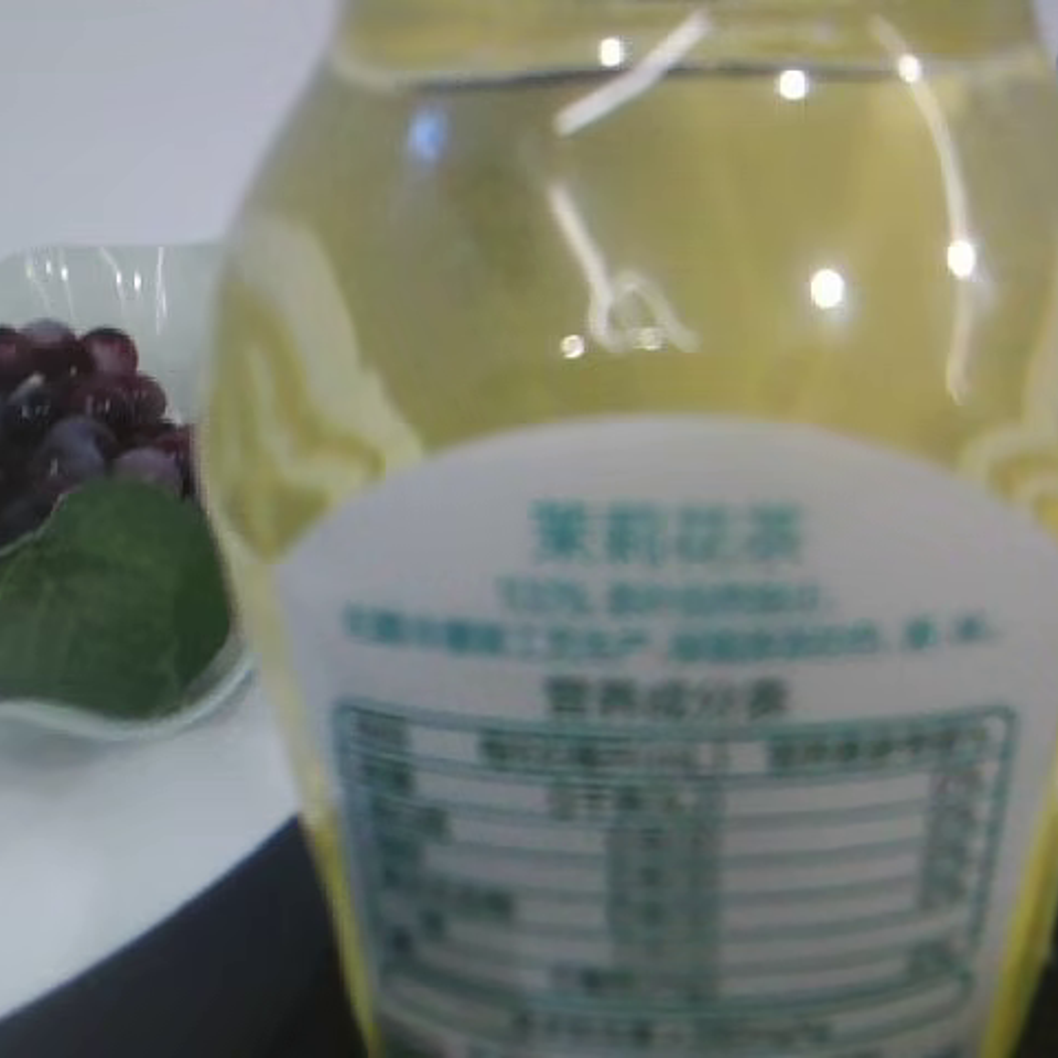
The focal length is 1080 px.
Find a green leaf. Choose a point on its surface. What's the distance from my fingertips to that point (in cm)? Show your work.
Where the fingertips would meet: pixel (688, 779), depth ≈ 12.0 cm
Green leaf: pixel (98, 616), depth ≈ 27.2 cm
Forward = object depth - fingertip depth = 27.2 - 12.0 = 15.2 cm
Right of the fingertips ≈ -14.4 cm
Down from the fingertips ≈ -0.1 cm
Total distance = sqrt(forward^2 + right^2 + down^2) = sqrt(15.2^2 + (-14.4)^2 + (-0.1)^2) = 20.9 cm
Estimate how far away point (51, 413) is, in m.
0.321
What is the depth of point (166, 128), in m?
0.581
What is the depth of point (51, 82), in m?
0.615
